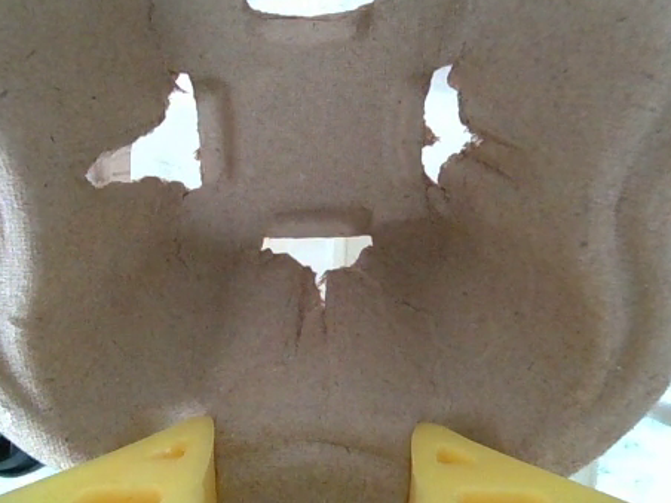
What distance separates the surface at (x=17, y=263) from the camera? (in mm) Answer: around 75 millimeters
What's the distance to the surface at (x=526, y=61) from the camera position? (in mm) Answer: around 85 millimeters
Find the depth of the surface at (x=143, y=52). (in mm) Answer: around 90 millimeters
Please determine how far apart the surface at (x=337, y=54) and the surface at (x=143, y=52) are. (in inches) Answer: around 1.3 inches
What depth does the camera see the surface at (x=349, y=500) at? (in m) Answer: around 0.089 meters
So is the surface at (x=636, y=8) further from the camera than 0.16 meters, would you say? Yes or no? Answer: no
